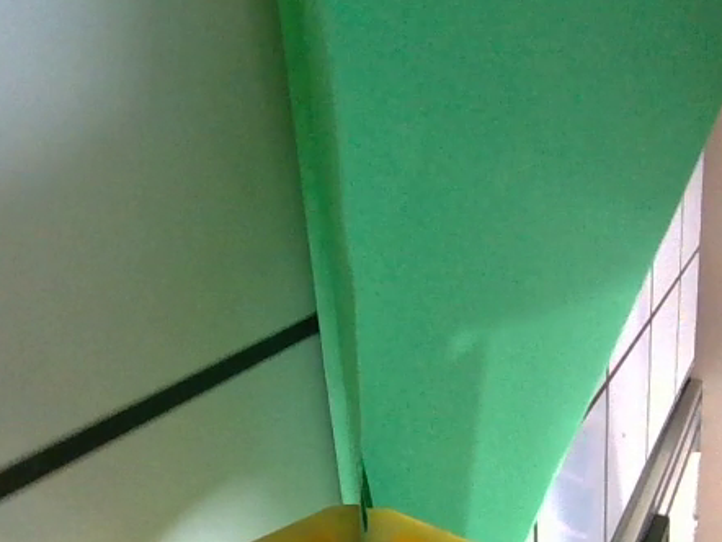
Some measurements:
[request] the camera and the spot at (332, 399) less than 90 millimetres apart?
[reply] no
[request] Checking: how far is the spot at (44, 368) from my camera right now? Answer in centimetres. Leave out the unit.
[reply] 7.9
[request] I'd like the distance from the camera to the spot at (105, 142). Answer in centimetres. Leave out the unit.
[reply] 8.4
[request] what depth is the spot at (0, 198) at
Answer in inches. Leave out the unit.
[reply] 2.9
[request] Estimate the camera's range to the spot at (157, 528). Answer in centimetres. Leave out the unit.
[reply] 9.4
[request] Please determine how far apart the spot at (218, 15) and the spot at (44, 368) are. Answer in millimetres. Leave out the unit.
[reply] 58
